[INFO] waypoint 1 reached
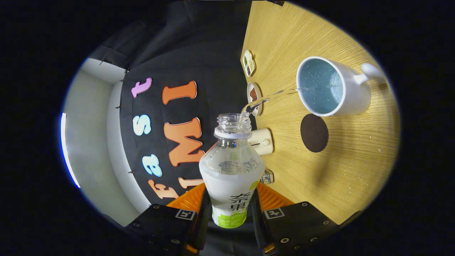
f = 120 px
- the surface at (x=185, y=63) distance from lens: 77.9 centimetres
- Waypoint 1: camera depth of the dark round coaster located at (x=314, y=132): 21.5 centimetres
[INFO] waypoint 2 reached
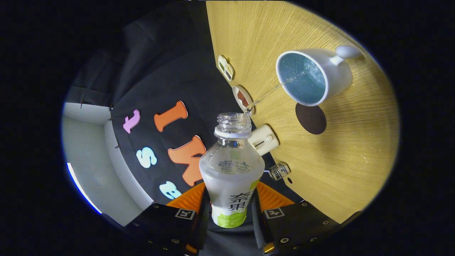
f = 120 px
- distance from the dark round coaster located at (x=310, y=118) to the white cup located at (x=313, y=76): 12.8 centimetres
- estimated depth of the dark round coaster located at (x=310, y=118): 23.0 centimetres
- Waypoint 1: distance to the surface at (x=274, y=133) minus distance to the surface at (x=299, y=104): 20.0 centimetres
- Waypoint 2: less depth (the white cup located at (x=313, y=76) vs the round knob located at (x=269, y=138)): the white cup
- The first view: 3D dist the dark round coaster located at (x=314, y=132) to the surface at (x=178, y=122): 80.9 centimetres
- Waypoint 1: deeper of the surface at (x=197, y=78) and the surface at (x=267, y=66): the surface at (x=197, y=78)
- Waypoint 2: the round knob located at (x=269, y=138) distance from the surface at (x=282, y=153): 15.4 centimetres
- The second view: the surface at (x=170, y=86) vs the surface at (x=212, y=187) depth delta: 72.4 centimetres
